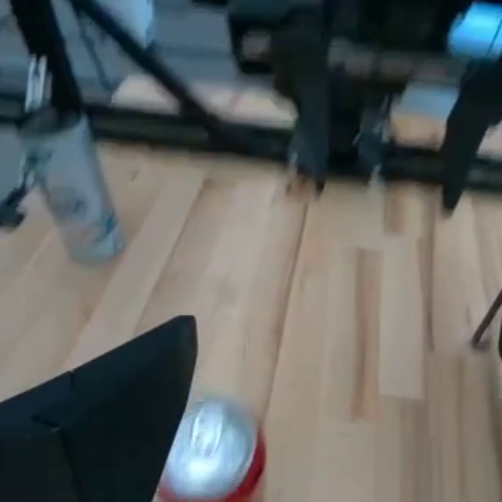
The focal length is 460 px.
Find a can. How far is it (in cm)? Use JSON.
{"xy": [62, 166], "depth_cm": 38.4}
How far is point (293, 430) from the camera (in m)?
0.374
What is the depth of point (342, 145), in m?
0.593
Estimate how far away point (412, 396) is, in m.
0.403
